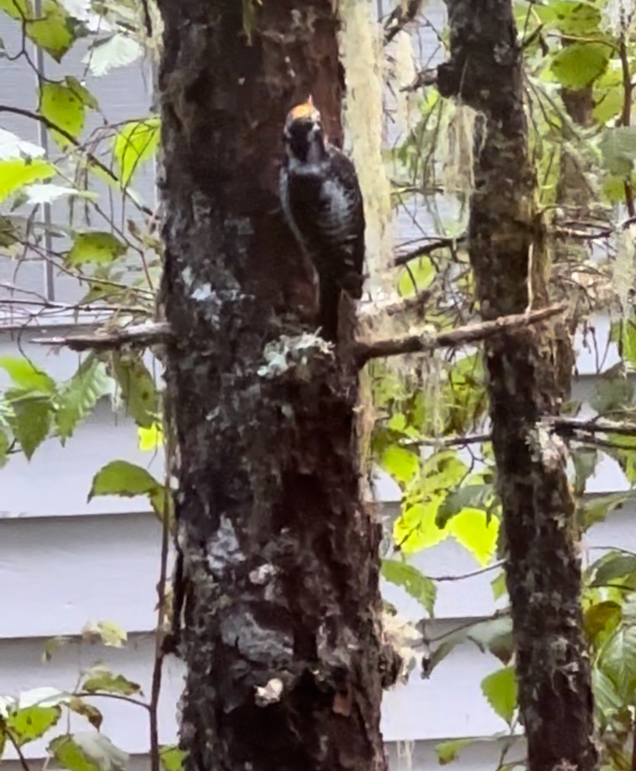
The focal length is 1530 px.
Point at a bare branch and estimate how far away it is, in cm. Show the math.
Location: (450, 336)
Endpoints: (354, 355), (566, 308)
Size in pixels = √((566 - 354)² + (355 - 308)²) = 217 px
True size ≈ 18.5 cm
Depth = focal length · true size / size in pixels = 1530 · 18.5 / 217 = 130.4 cm
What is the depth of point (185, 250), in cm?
134.0
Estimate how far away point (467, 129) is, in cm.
164.3
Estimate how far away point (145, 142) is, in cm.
189.9
